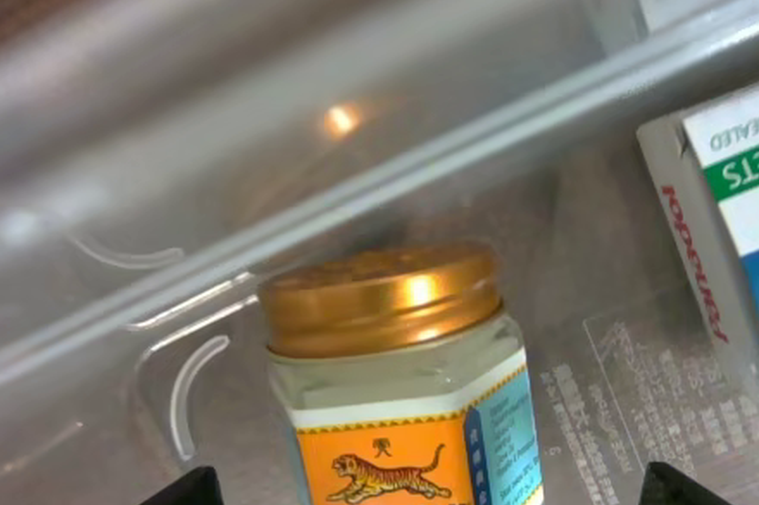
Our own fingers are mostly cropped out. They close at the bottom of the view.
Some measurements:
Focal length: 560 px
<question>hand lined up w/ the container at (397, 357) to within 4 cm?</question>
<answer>yes</answer>
